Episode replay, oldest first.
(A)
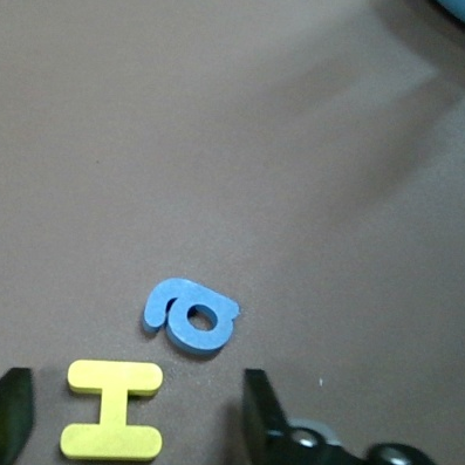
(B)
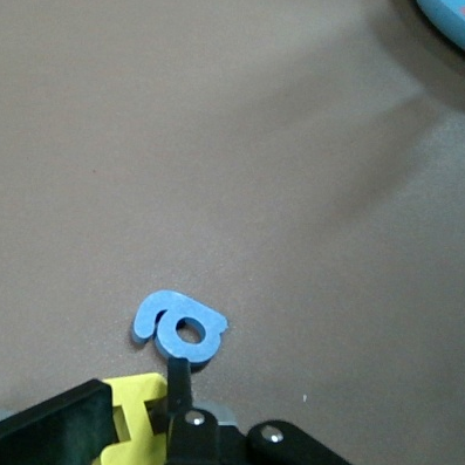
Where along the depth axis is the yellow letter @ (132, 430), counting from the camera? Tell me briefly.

The camera sees the yellow letter @ (132, 430) at a depth of 140 mm.

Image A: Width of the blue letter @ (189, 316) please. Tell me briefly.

Edge to edge, the blue letter @ (189, 316) spans 33 mm.

